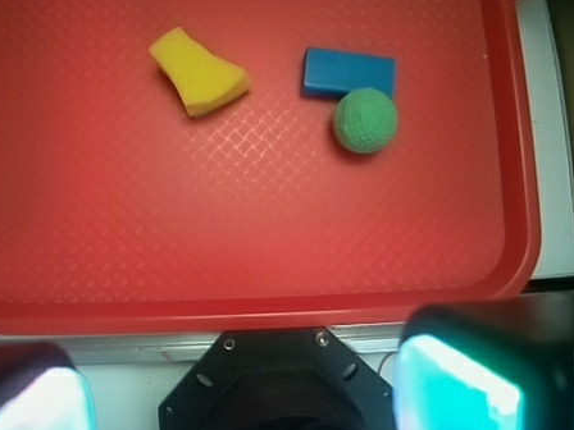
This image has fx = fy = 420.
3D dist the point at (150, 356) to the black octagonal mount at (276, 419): 0.113 m
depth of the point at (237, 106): 0.287 m
